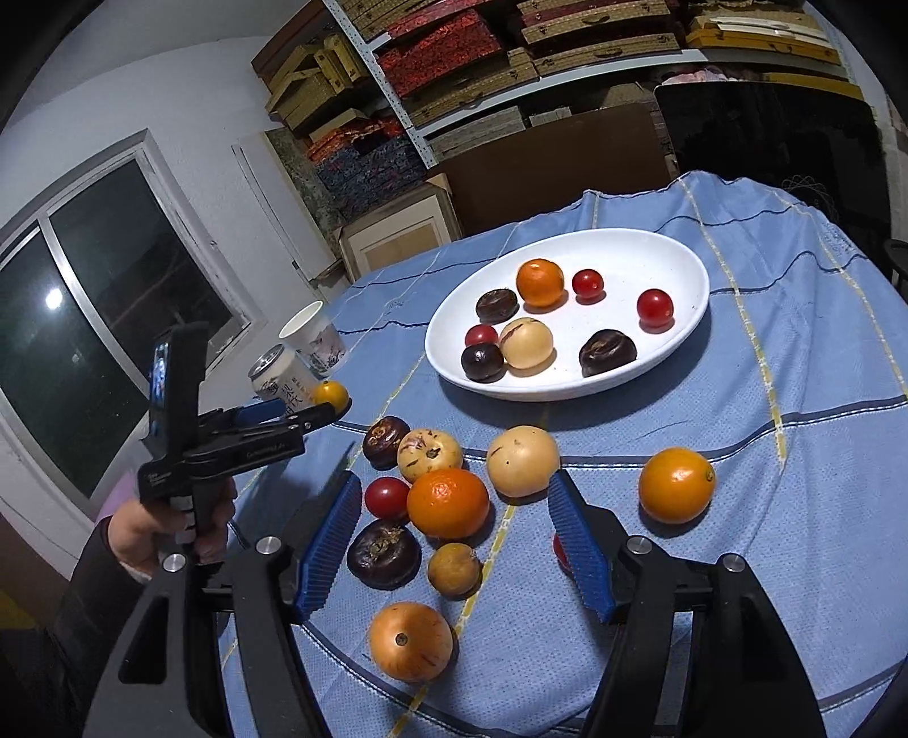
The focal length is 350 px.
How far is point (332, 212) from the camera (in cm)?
156.7
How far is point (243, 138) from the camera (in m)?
1.088
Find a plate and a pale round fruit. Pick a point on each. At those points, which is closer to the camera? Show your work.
Plate: at (635, 262), depth ≈ 30.2 cm
Pale round fruit: at (521, 460), depth ≈ 18.2 cm
Compare the depths: 18.2 < 30.2
Answer: pale round fruit
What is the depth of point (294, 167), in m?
1.339
